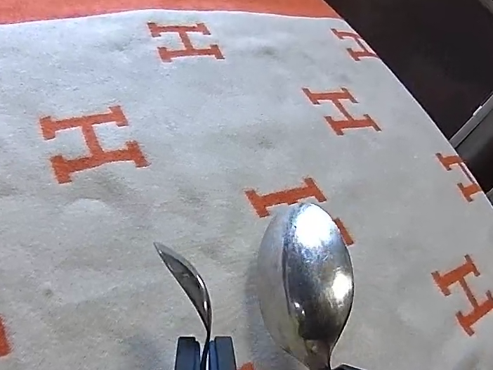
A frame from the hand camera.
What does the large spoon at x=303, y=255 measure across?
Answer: I'd estimate 1.4 inches.
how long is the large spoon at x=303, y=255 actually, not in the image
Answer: It comes to about 2.5 inches.
